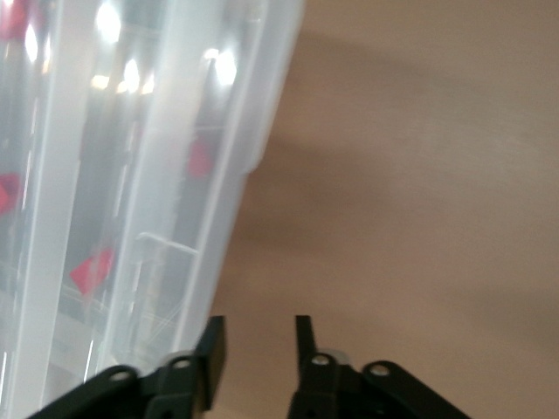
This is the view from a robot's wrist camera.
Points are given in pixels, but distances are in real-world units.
the spot at <367, 166> / the spot at <541, 97> distance: 6.0 inches
front-most of the spot at <502, 404>, the spot at <541, 97>: The spot at <541, 97>
distance from camera to the spot at <367, 166>: 12.7 inches
the spot at <275, 89> depth from viewpoint: 12.7 inches
